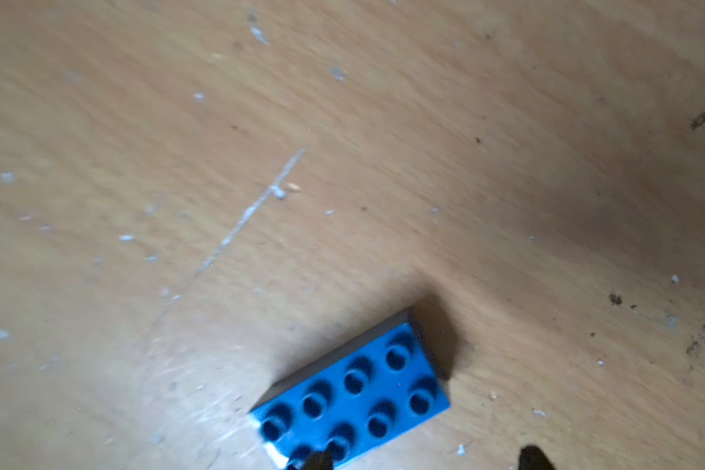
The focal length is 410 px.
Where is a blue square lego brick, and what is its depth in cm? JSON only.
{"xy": [368, 391], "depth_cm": 13.7}
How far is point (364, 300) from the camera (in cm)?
15.4
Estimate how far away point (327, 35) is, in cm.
14.6
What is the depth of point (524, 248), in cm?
15.0
